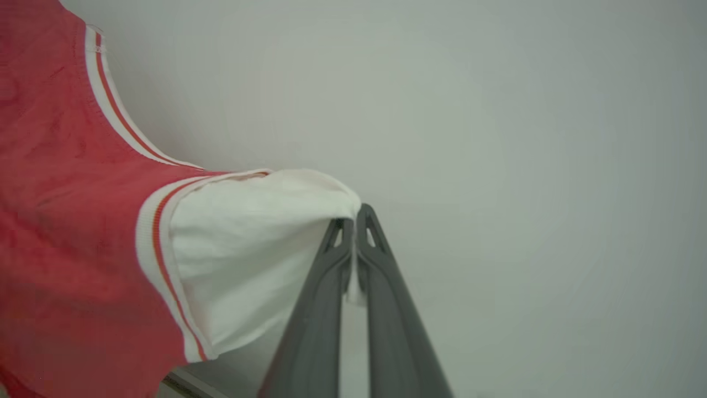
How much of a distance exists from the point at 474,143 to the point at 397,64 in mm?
95

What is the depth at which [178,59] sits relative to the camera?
0.267m

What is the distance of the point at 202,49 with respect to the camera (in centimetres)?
26.0

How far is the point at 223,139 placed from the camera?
29.4cm

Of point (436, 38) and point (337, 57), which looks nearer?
point (436, 38)

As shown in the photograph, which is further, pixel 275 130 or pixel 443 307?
pixel 443 307

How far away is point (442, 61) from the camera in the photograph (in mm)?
217

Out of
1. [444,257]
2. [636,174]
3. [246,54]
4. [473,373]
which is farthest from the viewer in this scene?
[473,373]

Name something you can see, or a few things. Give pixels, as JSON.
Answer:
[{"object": "garment", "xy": [67, 221]}]

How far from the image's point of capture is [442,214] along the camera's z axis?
0.277m

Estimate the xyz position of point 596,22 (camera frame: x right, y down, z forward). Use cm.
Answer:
(16.8, -12.0, 17.5)

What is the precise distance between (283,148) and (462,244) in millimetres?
216

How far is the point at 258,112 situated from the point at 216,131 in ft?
0.181

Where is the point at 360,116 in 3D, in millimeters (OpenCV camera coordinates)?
(8, -77, 258)

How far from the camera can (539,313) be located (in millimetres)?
296

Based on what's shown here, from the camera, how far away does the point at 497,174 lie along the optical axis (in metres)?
0.242

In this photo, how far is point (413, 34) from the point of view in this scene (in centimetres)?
21.6

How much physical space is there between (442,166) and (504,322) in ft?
0.675
